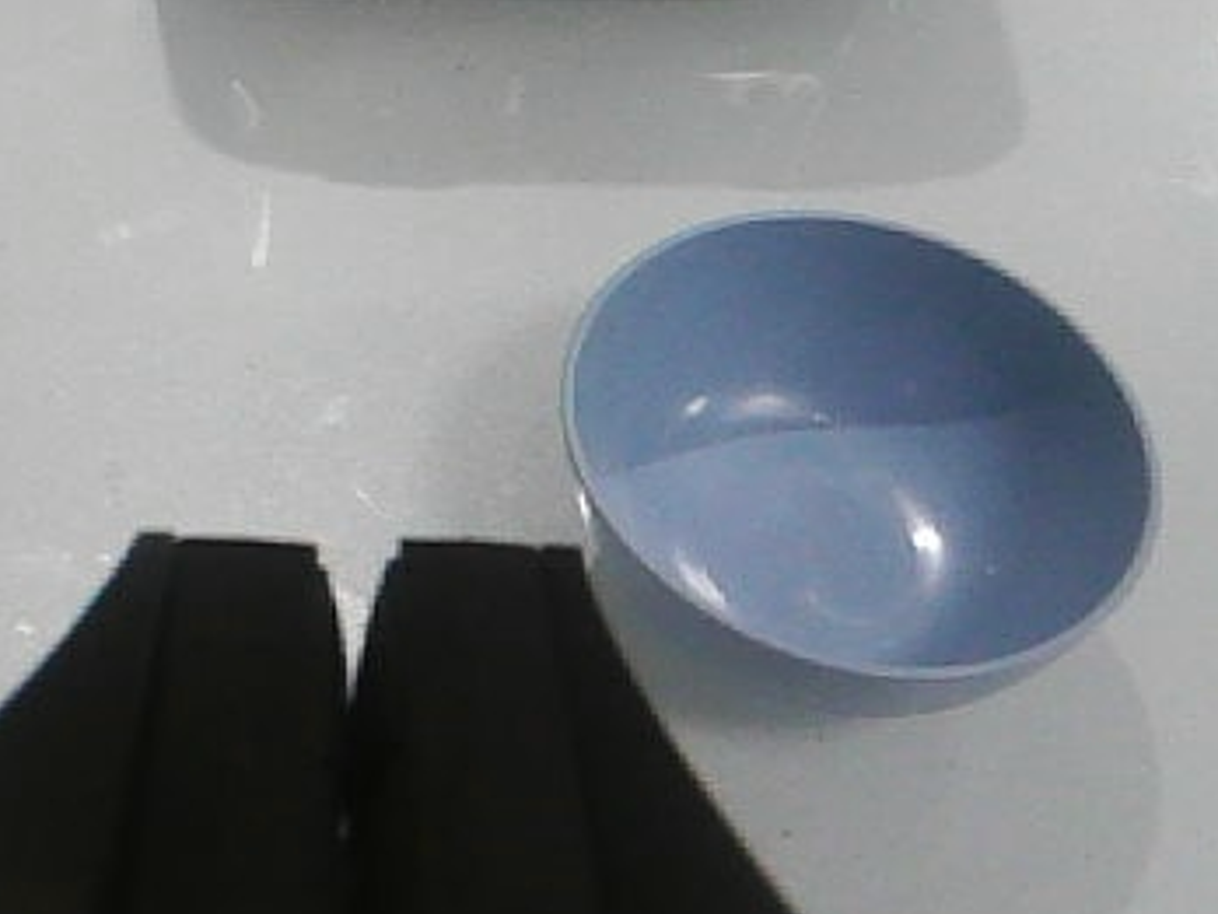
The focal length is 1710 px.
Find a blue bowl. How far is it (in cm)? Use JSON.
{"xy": [859, 457], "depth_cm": 45.1}
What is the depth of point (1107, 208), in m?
0.521
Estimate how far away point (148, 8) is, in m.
0.583
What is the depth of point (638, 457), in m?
0.446
